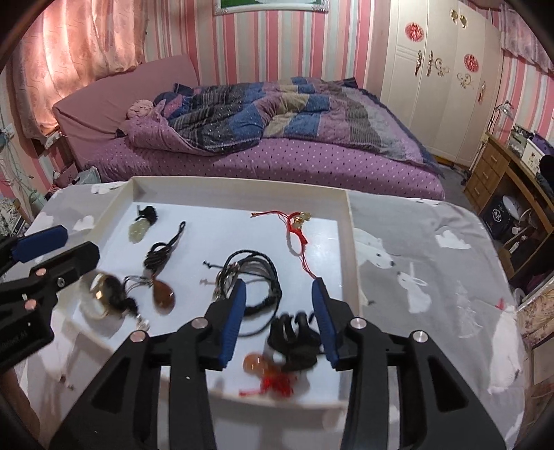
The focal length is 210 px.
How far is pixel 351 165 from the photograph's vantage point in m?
0.855

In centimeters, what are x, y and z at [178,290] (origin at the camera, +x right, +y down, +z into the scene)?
(-10.4, 6.6, 20.0)

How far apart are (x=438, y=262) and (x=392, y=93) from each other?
213.5cm

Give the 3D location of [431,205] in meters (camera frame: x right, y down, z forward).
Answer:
(0.270, -0.039, 0.300)

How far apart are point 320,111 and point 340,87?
3.453 feet

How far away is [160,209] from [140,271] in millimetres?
105

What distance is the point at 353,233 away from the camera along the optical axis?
0.698ft

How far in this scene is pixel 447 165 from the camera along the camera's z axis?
76.54 inches

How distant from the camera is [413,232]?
256mm

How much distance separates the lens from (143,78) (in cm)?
132.6

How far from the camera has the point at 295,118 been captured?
1.057 meters

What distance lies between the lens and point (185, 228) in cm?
25.6

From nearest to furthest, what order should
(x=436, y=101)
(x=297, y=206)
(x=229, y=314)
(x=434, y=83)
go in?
(x=229, y=314)
(x=297, y=206)
(x=434, y=83)
(x=436, y=101)

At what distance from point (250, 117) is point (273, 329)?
992 mm

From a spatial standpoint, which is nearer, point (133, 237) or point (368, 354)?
point (368, 354)

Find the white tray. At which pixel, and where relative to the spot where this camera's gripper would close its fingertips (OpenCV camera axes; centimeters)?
(350,242), offset (7.6, -2.0, 8.7)

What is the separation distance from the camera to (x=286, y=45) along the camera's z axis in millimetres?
1820

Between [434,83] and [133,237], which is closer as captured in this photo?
[133,237]
